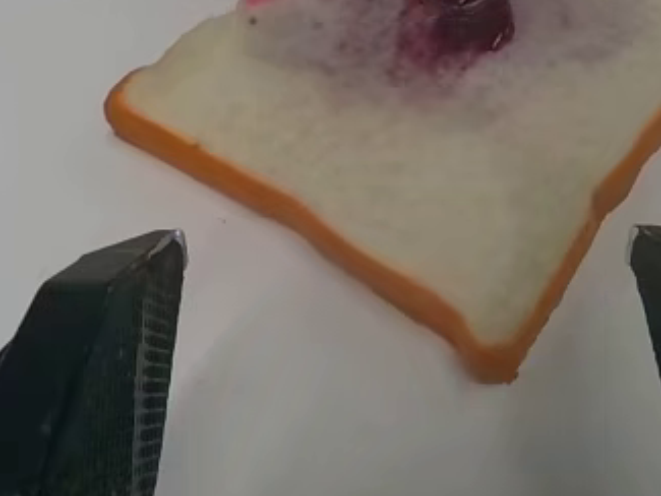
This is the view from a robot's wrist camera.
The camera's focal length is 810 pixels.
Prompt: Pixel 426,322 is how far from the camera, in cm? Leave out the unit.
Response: 14.6

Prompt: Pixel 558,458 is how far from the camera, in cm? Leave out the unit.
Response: 13.5

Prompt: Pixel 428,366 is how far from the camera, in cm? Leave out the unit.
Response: 14.7

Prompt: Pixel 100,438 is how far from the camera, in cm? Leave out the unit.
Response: 7.4

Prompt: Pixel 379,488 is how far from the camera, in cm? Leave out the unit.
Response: 13.6

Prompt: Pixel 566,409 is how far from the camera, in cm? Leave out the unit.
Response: 14.0

